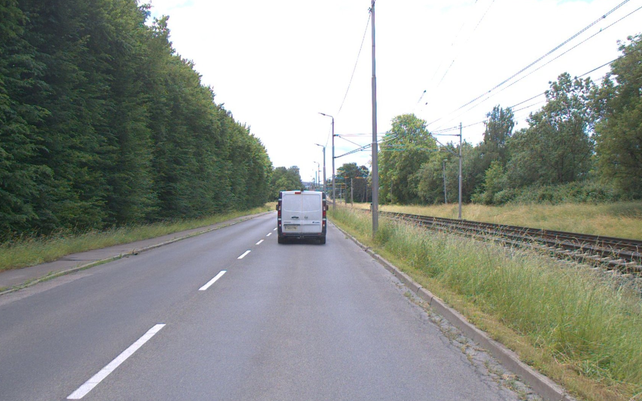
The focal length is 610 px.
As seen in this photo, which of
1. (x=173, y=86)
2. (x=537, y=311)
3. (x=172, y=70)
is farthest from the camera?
(x=173, y=86)

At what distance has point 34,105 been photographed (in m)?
21.8

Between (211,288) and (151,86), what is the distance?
26.1 meters

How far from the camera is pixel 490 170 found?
254 feet

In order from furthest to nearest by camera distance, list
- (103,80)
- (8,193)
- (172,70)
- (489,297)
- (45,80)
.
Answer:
(172,70) → (103,80) → (45,80) → (8,193) → (489,297)

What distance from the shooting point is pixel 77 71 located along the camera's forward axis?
22.6 meters

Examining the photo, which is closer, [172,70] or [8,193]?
[8,193]

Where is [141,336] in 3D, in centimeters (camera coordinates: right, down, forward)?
(-201, 145, 687)

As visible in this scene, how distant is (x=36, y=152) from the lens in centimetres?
2097

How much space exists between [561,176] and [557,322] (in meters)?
67.0

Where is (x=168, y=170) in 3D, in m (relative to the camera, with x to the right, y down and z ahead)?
(-9.93, -1.84, 39.90)

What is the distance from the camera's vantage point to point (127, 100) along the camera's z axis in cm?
2970

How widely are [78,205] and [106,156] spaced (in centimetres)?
443

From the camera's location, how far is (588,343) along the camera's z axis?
6.12 m

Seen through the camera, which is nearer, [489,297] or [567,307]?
[567,307]

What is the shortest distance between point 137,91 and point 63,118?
37.6 feet

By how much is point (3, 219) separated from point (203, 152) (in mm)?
32747

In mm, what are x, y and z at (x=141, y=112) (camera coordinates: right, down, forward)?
(-9456, -4393, 32404)

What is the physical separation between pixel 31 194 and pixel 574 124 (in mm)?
62184

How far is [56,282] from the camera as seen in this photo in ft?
40.0

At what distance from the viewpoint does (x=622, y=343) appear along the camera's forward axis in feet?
18.6

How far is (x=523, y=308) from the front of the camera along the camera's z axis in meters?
7.59

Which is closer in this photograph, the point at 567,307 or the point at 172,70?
the point at 567,307
